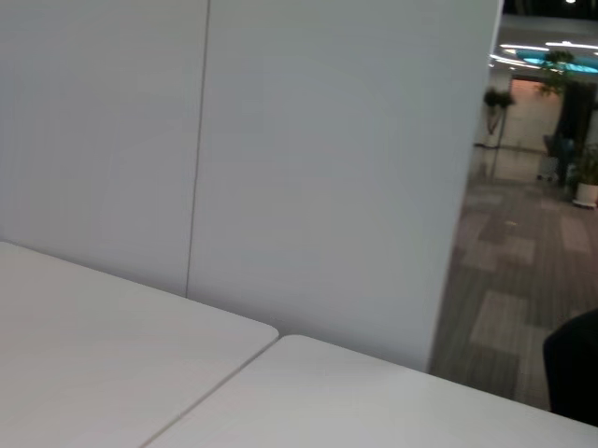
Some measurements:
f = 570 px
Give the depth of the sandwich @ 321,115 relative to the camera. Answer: I'd need a view that shows the sandwich, and this one doesn't.
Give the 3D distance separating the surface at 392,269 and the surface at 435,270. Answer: Around 57 mm, point to point.
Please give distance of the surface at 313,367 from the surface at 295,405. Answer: 97 mm
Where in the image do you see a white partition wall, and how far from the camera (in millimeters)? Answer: 280,167, 816 mm
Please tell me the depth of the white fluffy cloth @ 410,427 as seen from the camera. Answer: This photo doesn't show any white fluffy cloth.
